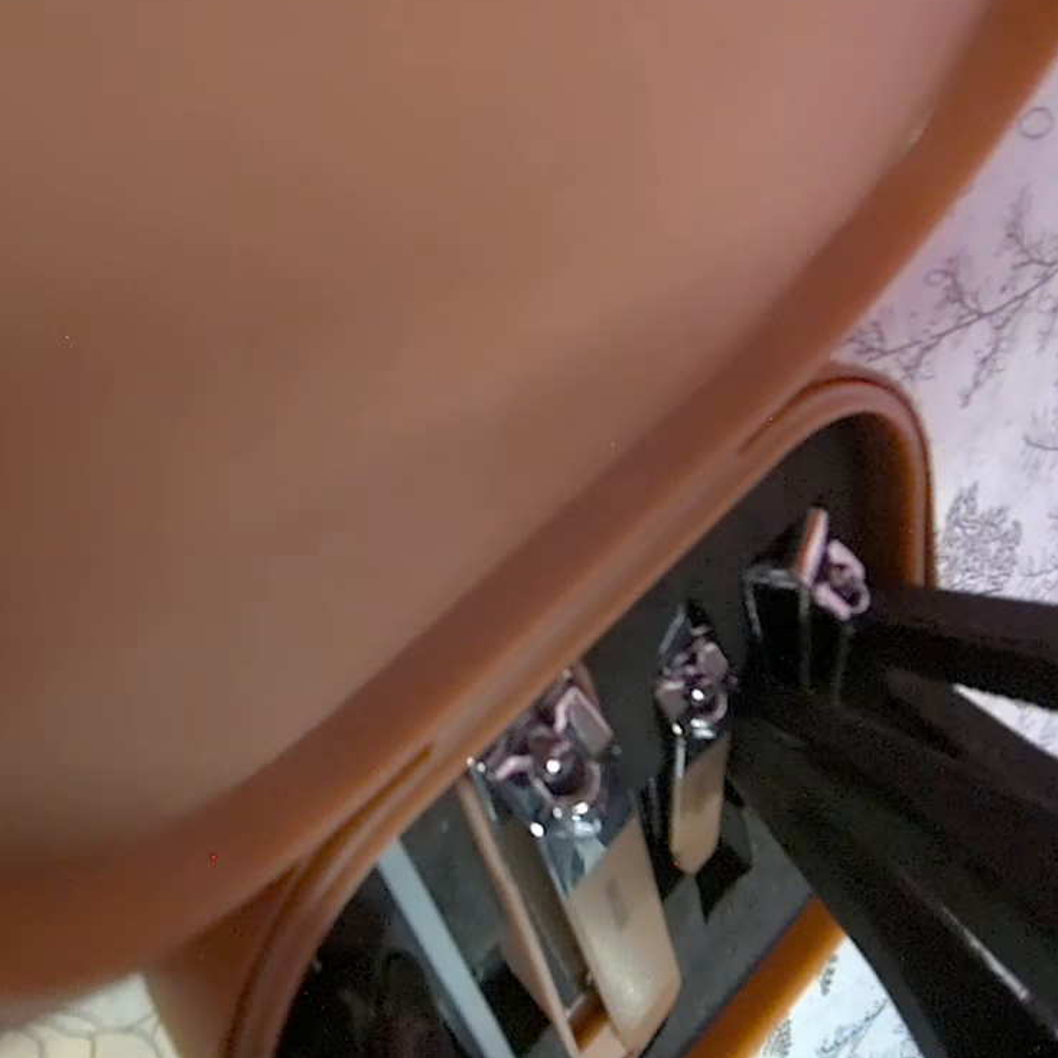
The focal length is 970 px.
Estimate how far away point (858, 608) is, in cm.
12.5
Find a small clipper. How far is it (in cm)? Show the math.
Pixel: (697, 673)
Edges: (681, 869), (699, 610)
Size in the image = √((699 − 681)² + (869 − 610)²) = 260 px
Actual size ≈ 3.2 cm
Depth = focal length × actual size ÷ size in the image = 970 × 3.2 ÷ 260 = 11.9 cm
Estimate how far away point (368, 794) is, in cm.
8.9
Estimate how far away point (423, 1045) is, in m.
0.077
